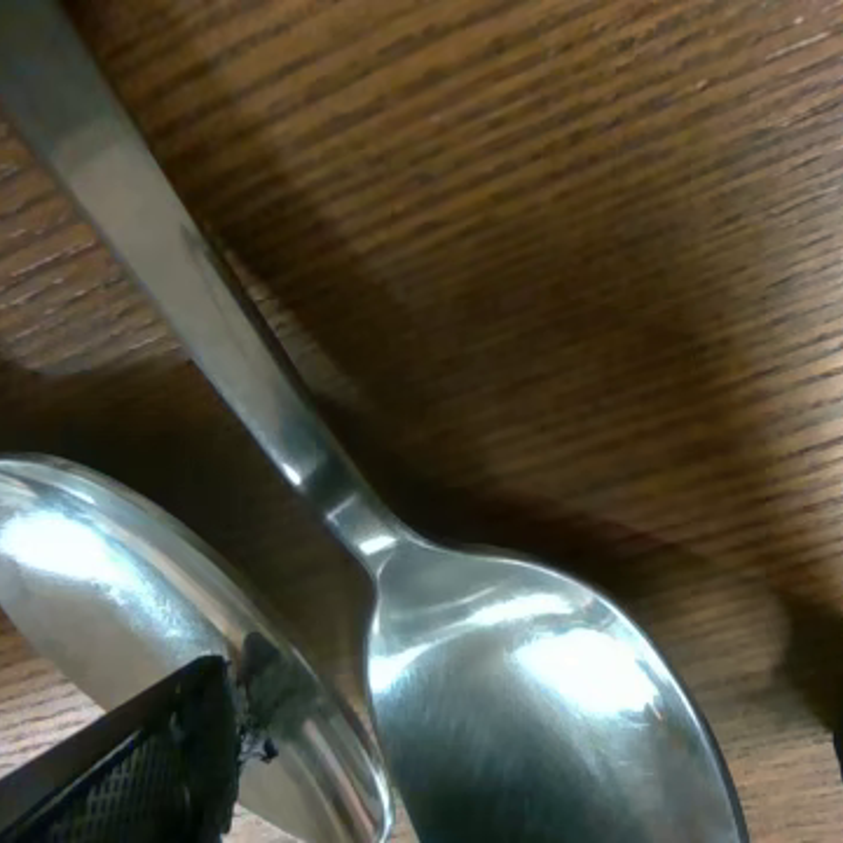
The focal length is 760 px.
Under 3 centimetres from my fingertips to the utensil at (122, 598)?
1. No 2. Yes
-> 1. No
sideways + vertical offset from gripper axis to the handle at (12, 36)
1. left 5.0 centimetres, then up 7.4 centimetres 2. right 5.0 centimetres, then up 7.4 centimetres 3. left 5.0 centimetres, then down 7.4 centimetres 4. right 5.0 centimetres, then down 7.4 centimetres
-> 1. left 5.0 centimetres, then up 7.4 centimetres
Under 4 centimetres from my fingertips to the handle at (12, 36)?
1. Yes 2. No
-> 2. No
